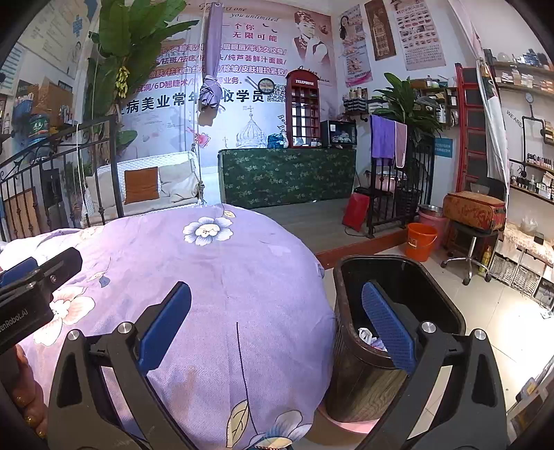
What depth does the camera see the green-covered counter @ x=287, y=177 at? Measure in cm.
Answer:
approx. 264.7 centimetres
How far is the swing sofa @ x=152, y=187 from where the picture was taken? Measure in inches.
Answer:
approx. 70.0 inches
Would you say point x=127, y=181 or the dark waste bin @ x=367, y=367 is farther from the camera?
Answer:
point x=127, y=181
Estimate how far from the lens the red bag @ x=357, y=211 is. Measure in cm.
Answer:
approx. 182.7 centimetres
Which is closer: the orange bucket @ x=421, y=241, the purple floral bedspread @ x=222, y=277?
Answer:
the purple floral bedspread
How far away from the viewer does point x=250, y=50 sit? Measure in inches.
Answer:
approx. 91.5 inches
